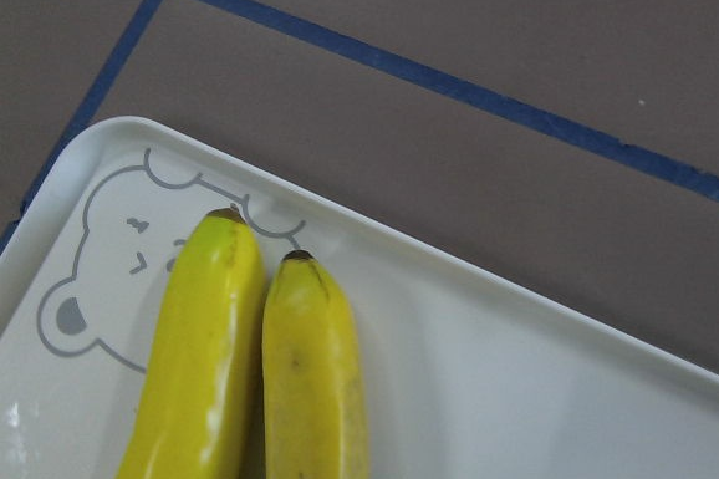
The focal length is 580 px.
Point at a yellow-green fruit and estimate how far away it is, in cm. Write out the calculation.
Position in the image: (183, 453)
Opposite edges: (151, 350), (257, 379)
Span in pixels = √((257 − 151)² + (379 − 350)²) = 110 px
Physical span ≈ 4.0 cm
Depth = focal length × physical span ÷ span in pixels = 580 × 4.0 ÷ 110 = 21.1 cm
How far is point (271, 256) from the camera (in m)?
0.25
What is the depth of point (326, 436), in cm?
19.5
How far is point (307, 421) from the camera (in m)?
0.20
